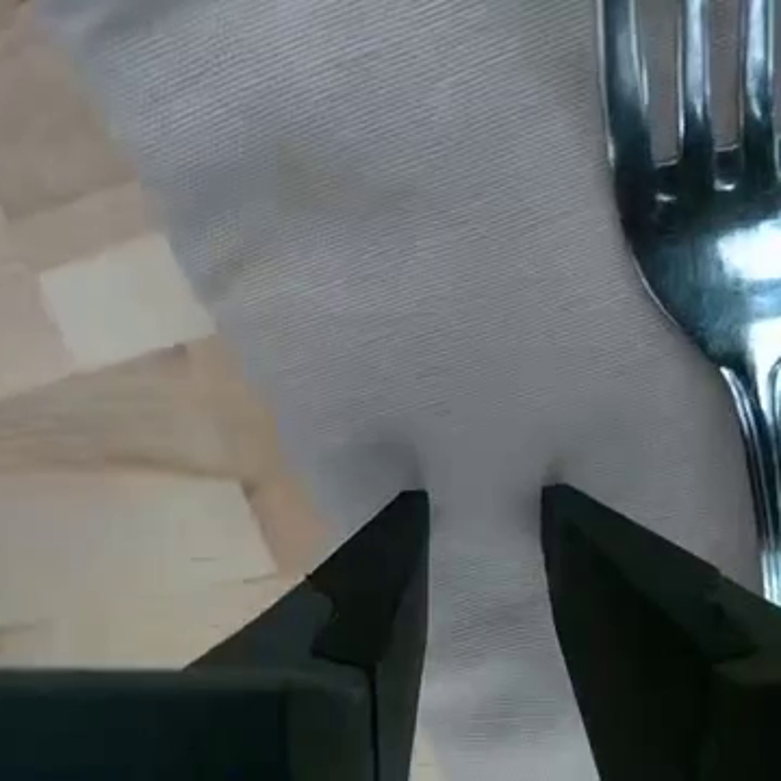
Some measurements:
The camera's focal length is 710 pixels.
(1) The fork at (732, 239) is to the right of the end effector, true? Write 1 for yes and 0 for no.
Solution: 1
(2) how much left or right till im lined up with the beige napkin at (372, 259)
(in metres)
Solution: From here, 0.018 metres left.
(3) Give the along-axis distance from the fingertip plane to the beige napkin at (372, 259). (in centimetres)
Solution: Around 1.0 centimetres forward.
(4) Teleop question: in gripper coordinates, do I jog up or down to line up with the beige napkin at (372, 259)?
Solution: Shift up.
